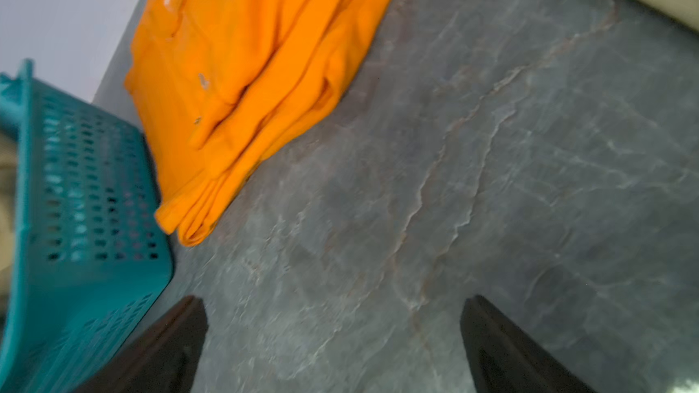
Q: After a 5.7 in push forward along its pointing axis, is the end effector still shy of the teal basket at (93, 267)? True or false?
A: false
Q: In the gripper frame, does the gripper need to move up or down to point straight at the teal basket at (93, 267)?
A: Down
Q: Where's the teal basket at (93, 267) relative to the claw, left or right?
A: Left!
